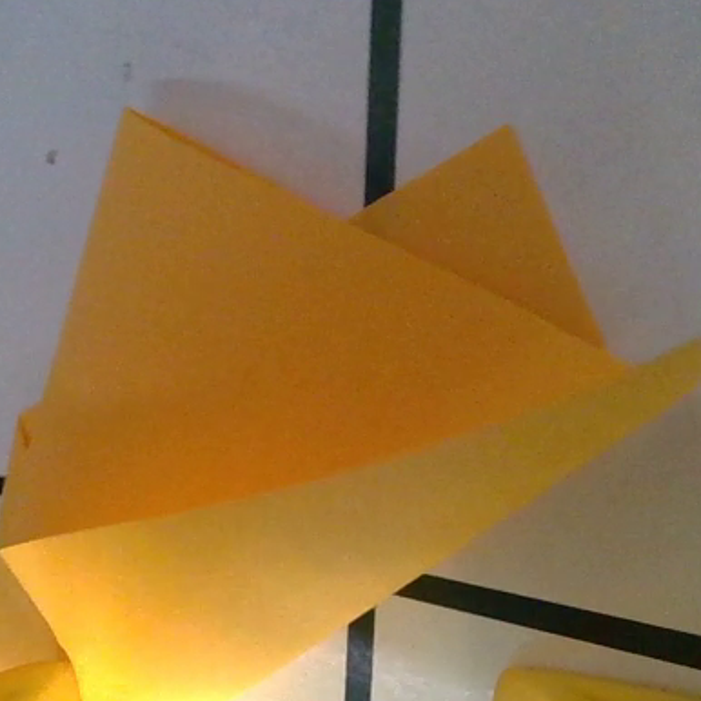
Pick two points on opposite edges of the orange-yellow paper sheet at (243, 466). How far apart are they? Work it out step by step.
Real size: about 6.5 cm
Opposite edges: (89, 237), (348, 620)
Size in the image = sqrt((348 - 89)^2 + (620 - 237)^2) = 462 px
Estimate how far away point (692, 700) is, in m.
0.07
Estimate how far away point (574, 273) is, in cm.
7.7
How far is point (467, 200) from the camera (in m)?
0.08
